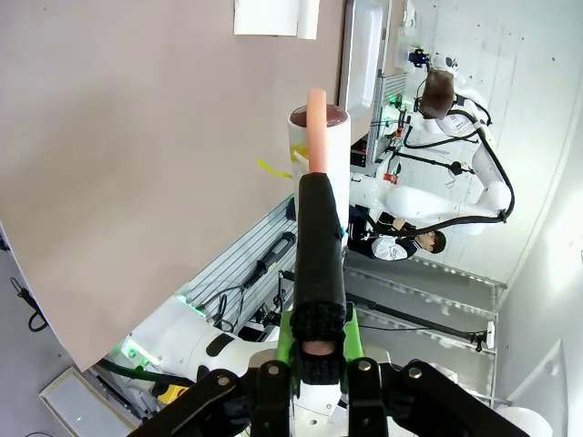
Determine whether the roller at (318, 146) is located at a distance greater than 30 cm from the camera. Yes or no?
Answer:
no
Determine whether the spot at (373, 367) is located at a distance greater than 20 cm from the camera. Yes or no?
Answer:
no
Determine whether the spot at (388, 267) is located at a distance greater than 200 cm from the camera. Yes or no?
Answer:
yes
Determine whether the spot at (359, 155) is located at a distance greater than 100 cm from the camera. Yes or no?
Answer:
yes
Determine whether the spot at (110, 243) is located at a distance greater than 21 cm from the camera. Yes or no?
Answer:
yes
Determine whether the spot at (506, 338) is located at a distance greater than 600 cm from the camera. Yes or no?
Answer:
no
